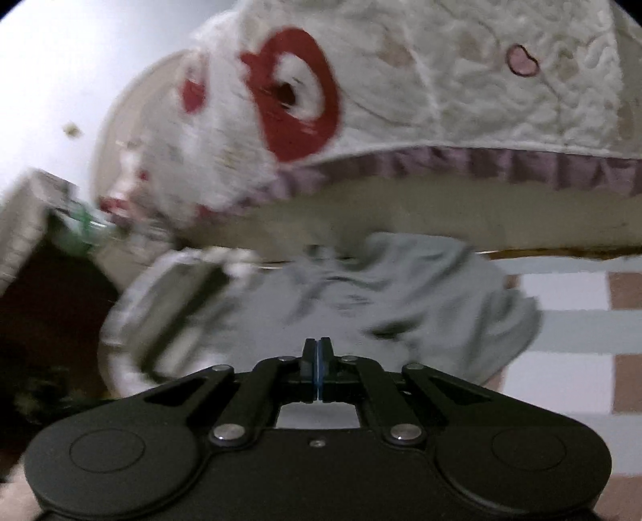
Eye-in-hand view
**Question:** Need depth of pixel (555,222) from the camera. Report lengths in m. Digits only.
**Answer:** 0.310

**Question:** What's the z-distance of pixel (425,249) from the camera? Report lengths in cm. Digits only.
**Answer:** 46.0

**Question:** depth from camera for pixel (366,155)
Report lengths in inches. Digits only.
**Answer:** 16.5

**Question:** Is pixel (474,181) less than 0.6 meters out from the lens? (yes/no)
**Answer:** Yes.

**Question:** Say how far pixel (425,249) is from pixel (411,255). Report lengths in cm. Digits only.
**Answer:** 2.6

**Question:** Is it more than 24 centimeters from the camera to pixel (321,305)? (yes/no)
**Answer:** Yes.

